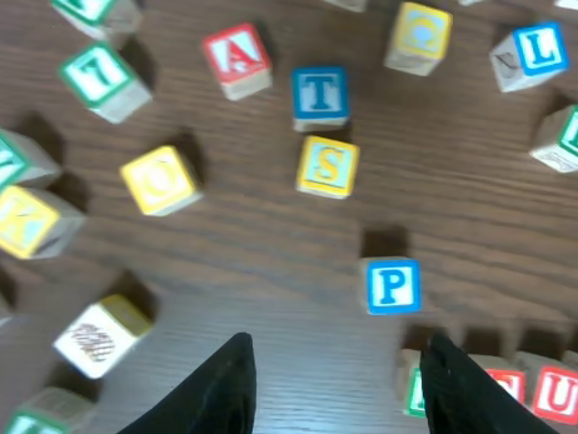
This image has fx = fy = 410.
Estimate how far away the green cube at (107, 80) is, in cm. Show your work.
Real size ~ 3.1 cm
Opposite edges: (83, 101), (127, 64)
Apparent size = sqrt((127 - 83)**2 + (101 - 64)**2) = 57 px
Distance from the camera = focal length * real size / apparent size = 410 * 3.1 / 57 = 22.3 cm
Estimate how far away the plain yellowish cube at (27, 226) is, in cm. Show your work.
Real size ~ 3.7 cm
Opposite edges: (11, 253), (49, 193)
Apparent size = sqrt((49 - 11)**2 + (253 - 193)**2) = 71 px
Distance from the camera = focal length * real size / apparent size = 410 * 3.7 / 71 = 21.4 cm
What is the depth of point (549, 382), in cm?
24.1
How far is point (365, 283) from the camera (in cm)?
23.7
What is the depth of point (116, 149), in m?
0.250
